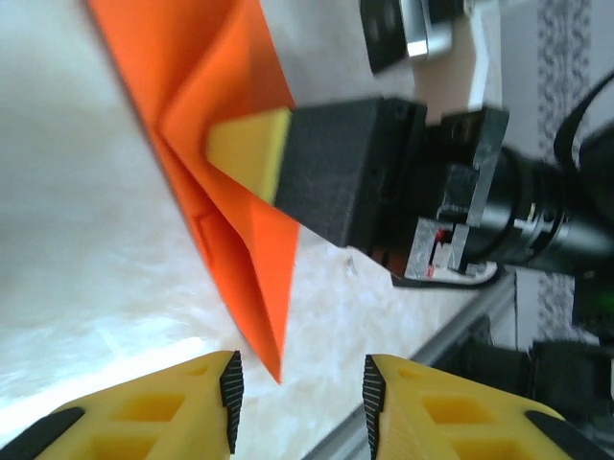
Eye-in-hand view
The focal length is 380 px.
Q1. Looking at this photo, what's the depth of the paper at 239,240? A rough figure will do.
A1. Around 7 in.

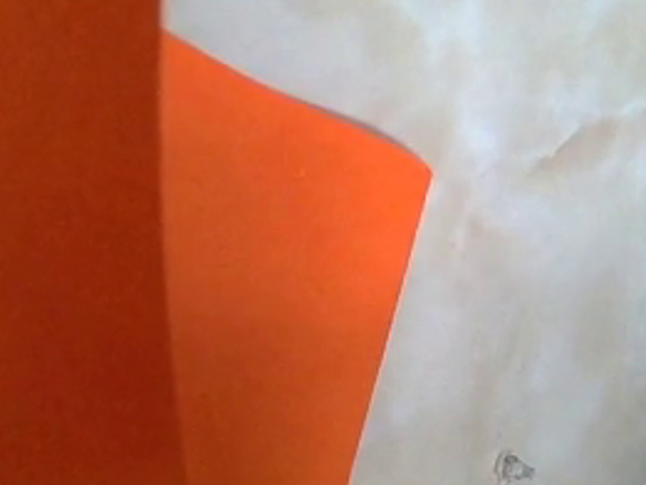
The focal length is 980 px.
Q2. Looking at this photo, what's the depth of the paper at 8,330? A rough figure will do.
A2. Around 3 in.

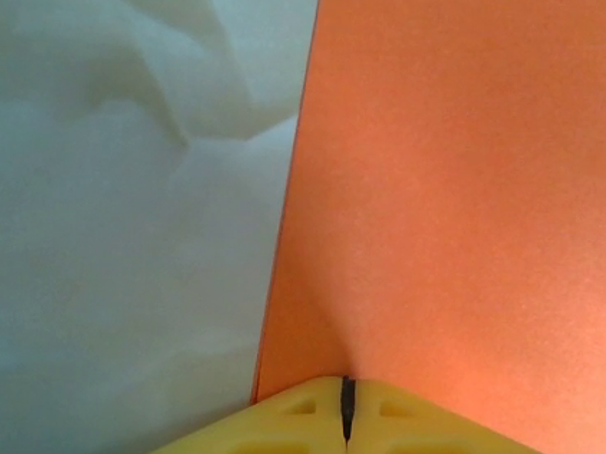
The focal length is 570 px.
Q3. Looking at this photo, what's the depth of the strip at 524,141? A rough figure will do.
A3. Around 3 in.

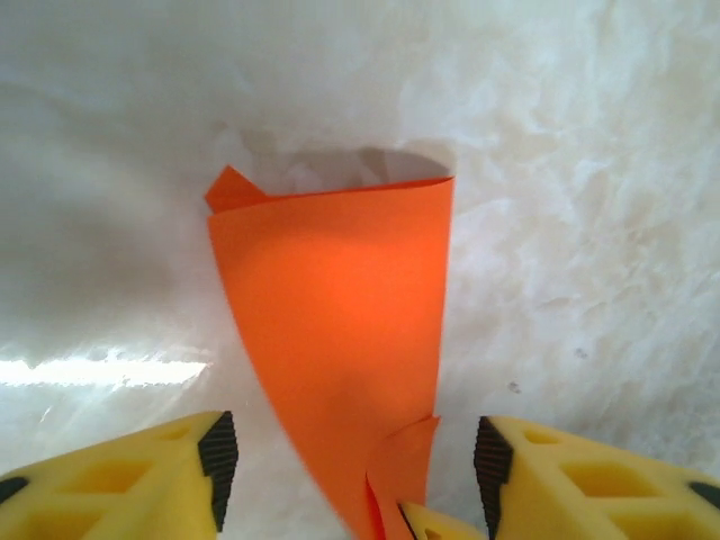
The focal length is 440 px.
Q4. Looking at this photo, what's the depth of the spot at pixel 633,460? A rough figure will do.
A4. Around 3 in.

